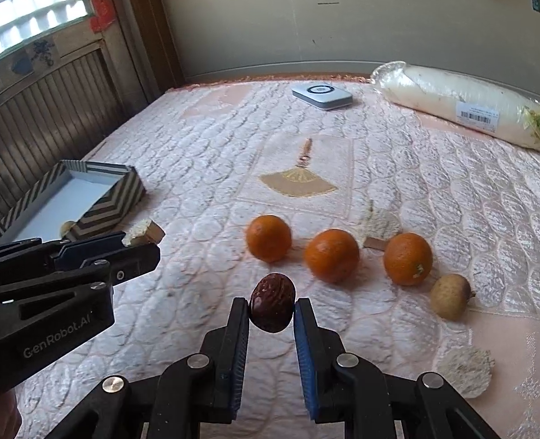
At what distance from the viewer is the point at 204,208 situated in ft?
0.833

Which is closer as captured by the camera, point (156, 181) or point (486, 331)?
point (486, 331)

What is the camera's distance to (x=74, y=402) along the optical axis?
128 mm

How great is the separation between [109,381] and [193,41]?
2.847 ft

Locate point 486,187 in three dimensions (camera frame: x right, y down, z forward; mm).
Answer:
(213, -35, 214)

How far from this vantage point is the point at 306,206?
233 mm

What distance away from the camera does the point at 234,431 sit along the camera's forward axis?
11.6 cm

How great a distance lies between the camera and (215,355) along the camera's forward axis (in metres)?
0.080

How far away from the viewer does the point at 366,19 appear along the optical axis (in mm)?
520

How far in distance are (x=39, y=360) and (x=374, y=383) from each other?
0.109 m

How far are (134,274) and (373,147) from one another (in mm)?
262

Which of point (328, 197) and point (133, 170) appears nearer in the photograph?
point (328, 197)

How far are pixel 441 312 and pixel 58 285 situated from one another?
198 millimetres

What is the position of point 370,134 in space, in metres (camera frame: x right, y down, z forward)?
(0.120, -0.103, 0.310)

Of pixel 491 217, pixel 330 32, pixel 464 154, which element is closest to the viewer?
pixel 491 217

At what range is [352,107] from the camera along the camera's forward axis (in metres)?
0.370

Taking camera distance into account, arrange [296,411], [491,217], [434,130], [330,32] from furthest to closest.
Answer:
[330,32] > [434,130] > [491,217] > [296,411]

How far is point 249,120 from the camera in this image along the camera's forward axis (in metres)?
0.381

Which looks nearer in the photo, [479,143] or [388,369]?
[388,369]

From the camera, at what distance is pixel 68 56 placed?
433mm

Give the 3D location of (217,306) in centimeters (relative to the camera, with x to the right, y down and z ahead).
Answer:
(-3.4, 5.7, 17.6)

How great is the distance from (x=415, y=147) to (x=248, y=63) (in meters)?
0.595

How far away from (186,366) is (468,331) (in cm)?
16.0
